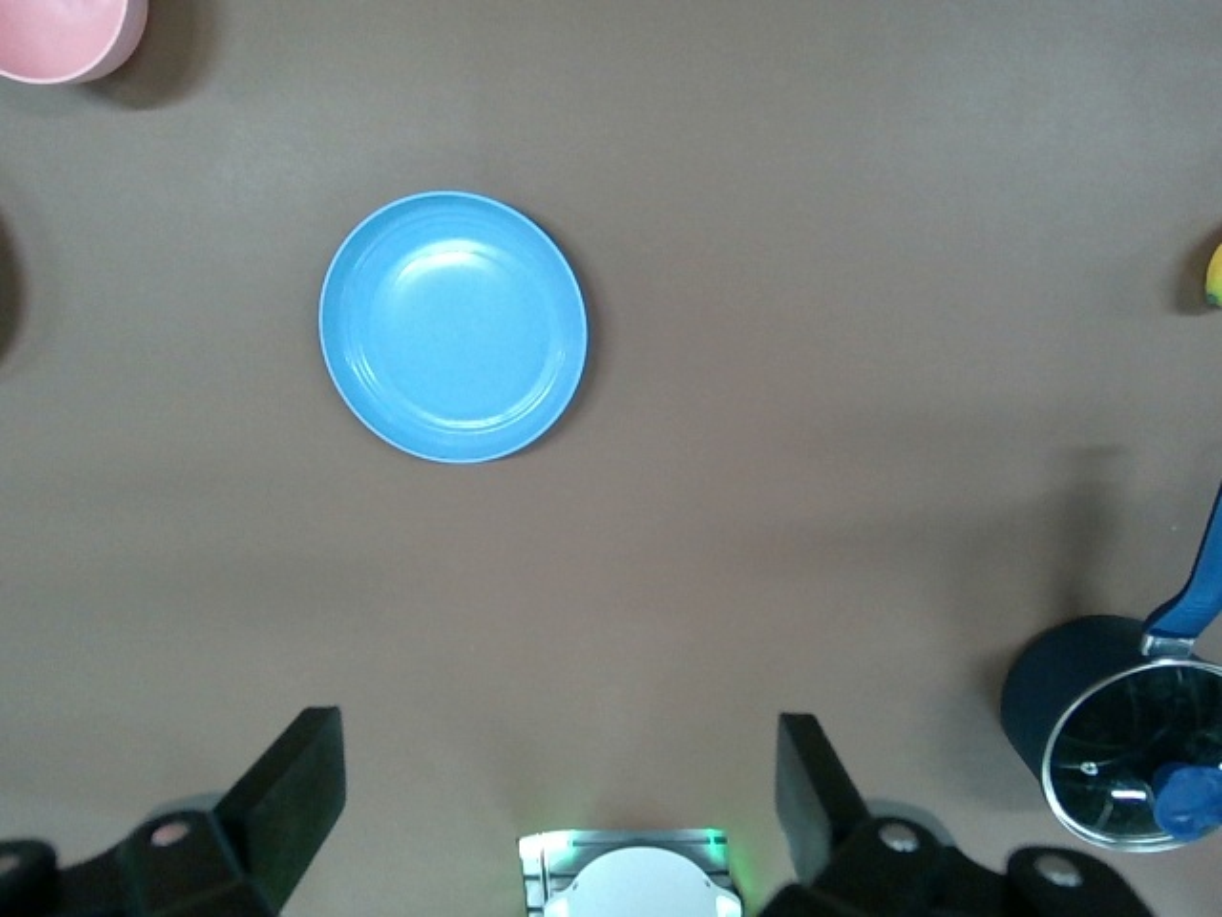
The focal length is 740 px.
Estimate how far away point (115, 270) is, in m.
0.564
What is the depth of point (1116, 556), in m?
0.606
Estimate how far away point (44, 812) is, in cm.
70.2
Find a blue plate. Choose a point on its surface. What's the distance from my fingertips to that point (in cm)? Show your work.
Where the fingertips would meet: at (567, 730), depth ≈ 16.4 cm
Blue plate: at (453, 323), depth ≈ 56.2 cm
Ahead = object depth - fingertip depth = 56.2 - 16.4 = 39.8 cm
Right of the fingertips ≈ -11.3 cm
Down from the fingertips ≈ -16.5 cm
Straight-line distance = √(ahead² + right² + down²) = √(39.8² + (-11.3)² + (-16.5)²) = 44.5 cm
